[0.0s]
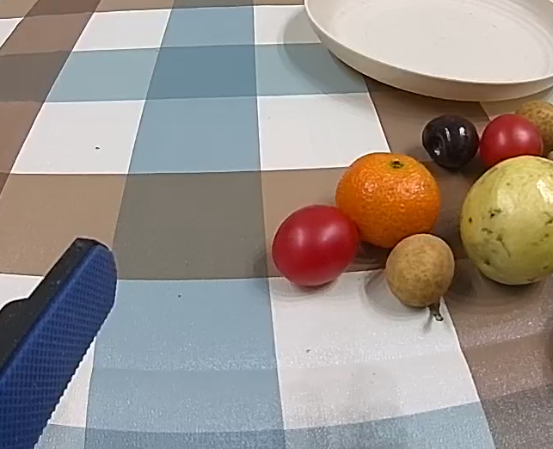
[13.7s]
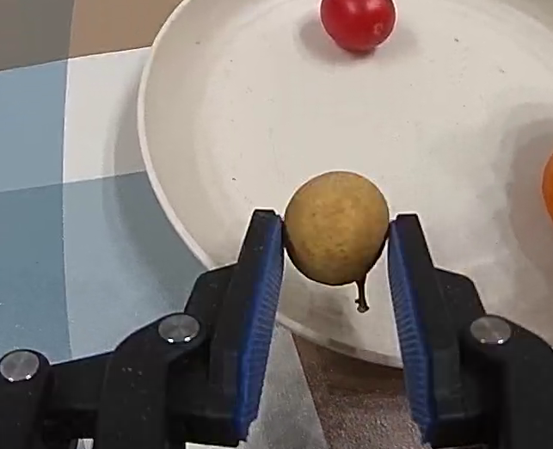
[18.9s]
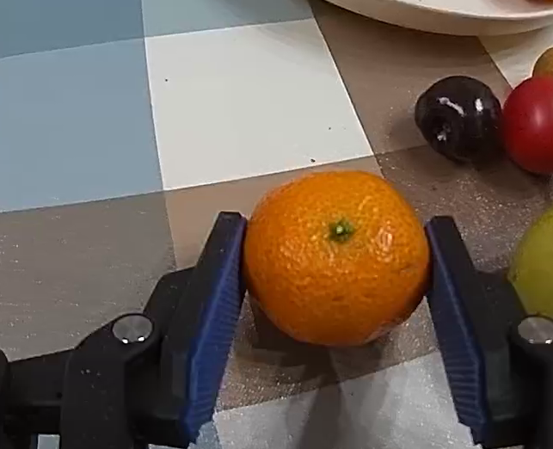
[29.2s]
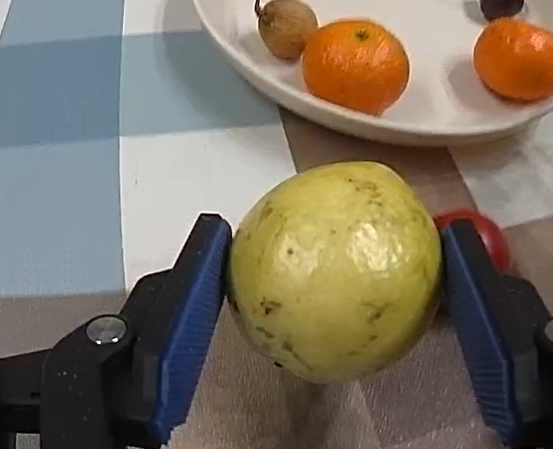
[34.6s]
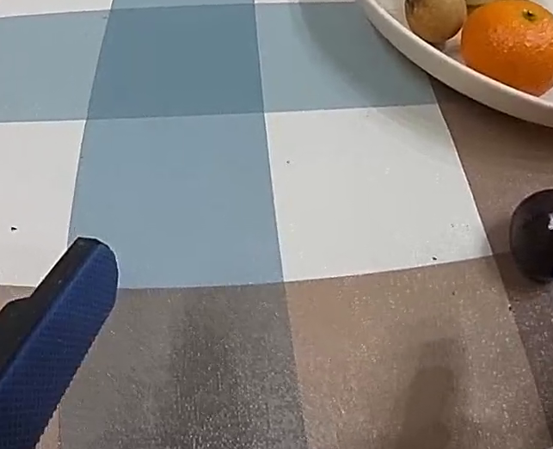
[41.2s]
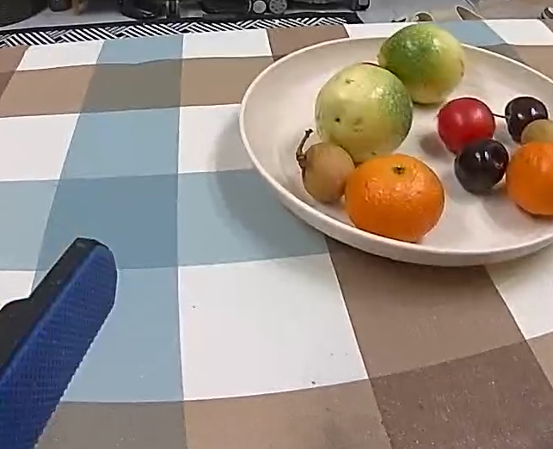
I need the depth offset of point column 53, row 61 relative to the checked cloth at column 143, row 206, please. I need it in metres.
Depth difference is 0.123 m.
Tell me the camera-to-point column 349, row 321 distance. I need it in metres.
About 0.236 m from the camera.
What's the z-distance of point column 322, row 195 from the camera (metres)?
About 0.279 m from the camera.
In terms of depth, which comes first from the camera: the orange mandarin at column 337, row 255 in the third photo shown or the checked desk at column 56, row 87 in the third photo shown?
The orange mandarin is closer to the camera.
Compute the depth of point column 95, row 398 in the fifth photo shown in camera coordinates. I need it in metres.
0.153 m.
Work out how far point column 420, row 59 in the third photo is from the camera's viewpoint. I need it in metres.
I'd estimate 0.213 m.
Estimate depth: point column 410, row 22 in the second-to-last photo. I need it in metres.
It's roughly 0.222 m from the lens.
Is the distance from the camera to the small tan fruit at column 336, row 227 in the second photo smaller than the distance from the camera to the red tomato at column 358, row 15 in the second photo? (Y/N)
Y
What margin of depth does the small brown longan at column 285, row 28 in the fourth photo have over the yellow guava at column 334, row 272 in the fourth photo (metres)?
The small brown longan at column 285, row 28 in the fourth photo is 0.138 m farther back.
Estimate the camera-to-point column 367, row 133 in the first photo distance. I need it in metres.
Roughly 0.312 m from the viewpoint.
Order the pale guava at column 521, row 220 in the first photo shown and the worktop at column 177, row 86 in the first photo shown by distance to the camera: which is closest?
The nearer one is the pale guava.
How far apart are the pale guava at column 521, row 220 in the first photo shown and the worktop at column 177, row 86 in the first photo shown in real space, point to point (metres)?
About 0.244 m, straight-line.
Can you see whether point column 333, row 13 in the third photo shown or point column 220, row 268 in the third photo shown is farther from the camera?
Point column 333, row 13 in the third photo shown is deeper.
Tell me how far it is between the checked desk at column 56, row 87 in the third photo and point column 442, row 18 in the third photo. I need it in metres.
About 0.156 m apart.
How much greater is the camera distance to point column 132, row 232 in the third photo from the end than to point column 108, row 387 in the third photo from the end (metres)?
Approximately 0.130 m.
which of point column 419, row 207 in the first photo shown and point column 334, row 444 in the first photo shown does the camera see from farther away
Point column 419, row 207 in the first photo shown.
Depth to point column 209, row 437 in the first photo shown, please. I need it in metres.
Depth: 0.186 m.
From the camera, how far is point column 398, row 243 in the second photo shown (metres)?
About 0.106 m from the camera.
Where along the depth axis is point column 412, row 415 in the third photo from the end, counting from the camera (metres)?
Roughly 0.175 m from the viewpoint.
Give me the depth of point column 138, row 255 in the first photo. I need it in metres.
Looks like 0.248 m.
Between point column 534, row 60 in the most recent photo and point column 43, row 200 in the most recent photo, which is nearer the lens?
Going with point column 43, row 200 in the most recent photo.
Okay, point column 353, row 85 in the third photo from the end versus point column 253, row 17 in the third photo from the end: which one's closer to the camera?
The nearer one is point column 353, row 85 in the third photo from the end.
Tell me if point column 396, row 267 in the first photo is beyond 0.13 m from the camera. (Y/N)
Y
